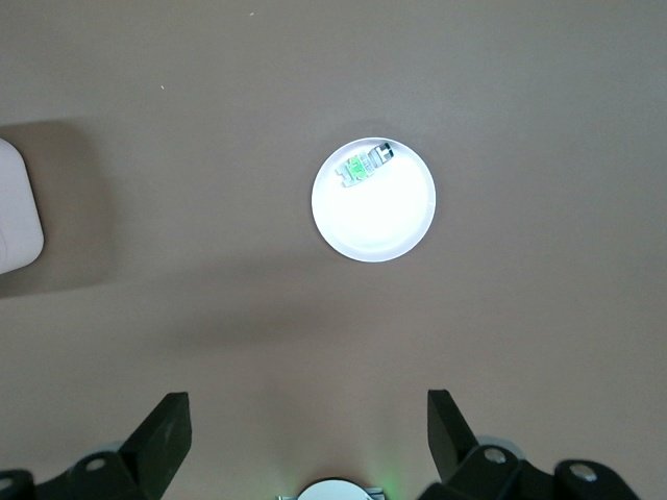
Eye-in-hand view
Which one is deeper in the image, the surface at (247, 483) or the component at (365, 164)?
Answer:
The surface at (247, 483) sits farther back.
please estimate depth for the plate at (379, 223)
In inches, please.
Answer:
Estimated at 24.4 in.
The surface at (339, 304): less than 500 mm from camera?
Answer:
No
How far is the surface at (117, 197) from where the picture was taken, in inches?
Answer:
I'd say 24.3 in.
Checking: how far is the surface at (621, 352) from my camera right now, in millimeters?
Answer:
Depth: 658 mm.
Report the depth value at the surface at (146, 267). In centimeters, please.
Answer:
The surface at (146, 267) sits about 63.6 cm away.
